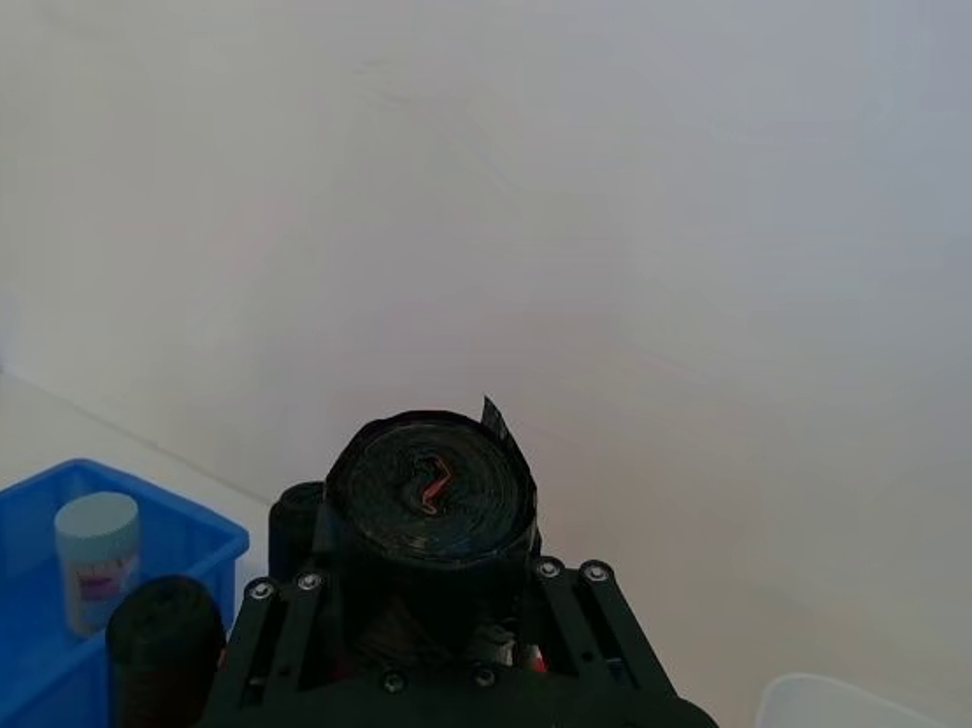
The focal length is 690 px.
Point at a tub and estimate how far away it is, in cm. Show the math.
Pixel: (97, 560)
Edges: (60, 564), (137, 564)
Size in pixels = 137 − 60 = 77 px
Actual size ≈ 4.5 cm
Depth = focal length × actual size / size in pixels = 690 × 4.5 / 77 = 40.3 cm
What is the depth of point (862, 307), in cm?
33.1
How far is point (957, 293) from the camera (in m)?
0.31
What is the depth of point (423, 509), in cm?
13.1
